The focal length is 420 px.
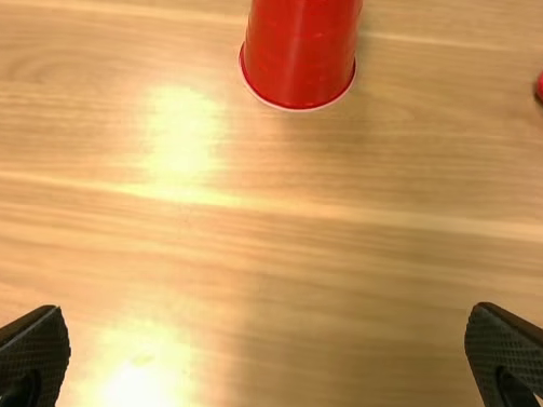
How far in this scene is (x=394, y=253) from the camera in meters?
0.29

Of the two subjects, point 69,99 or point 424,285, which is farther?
point 69,99

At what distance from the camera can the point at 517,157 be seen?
323 mm

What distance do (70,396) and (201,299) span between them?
0.10 metres

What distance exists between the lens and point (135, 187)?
300 millimetres

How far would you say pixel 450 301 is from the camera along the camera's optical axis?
284mm

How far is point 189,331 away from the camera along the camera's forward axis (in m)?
0.27

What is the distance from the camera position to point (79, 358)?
0.857ft

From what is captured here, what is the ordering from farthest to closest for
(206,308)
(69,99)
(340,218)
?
1. (69,99)
2. (340,218)
3. (206,308)

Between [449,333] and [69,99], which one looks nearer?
[449,333]

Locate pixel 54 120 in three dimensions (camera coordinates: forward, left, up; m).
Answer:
(0.315, 0.166, 0.063)

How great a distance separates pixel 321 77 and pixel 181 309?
0.19m

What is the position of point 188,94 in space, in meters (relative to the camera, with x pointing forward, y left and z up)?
(0.327, 0.065, 0.086)

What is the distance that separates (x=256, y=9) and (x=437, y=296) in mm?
225

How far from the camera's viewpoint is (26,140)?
1.011ft

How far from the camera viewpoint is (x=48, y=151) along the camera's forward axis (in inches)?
12.04

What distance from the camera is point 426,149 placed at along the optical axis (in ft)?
1.05

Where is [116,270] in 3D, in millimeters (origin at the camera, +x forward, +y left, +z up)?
(280, 103, -44)

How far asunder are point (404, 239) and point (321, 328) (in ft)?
0.28

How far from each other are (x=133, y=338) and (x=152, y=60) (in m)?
0.21

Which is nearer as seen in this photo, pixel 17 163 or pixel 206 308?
pixel 206 308

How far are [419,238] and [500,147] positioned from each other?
103 mm

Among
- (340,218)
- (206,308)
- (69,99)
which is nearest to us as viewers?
(206,308)
